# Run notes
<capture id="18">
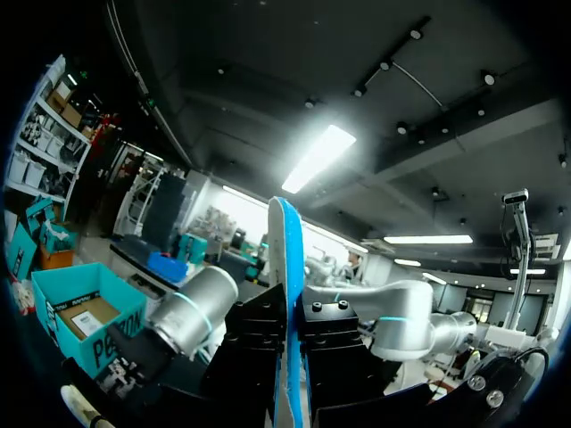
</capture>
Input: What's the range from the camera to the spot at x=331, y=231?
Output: 6.32 metres
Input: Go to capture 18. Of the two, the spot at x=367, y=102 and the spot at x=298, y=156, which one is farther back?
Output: the spot at x=298, y=156
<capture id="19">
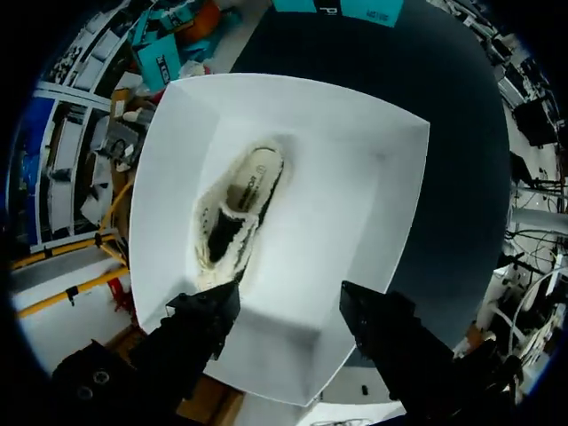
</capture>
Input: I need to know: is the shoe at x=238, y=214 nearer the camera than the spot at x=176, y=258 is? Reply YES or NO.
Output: YES
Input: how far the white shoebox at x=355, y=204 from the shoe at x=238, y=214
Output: 0.17 metres
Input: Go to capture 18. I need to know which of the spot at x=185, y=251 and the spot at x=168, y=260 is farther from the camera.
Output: the spot at x=185, y=251
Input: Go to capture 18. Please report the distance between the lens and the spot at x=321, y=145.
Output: 1.97 metres
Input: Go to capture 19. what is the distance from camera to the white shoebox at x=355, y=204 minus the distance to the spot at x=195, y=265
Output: -0.05 metres
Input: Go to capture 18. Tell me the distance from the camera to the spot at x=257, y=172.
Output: 6.03 metres
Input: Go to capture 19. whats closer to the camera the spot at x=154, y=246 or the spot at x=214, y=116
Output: the spot at x=154, y=246
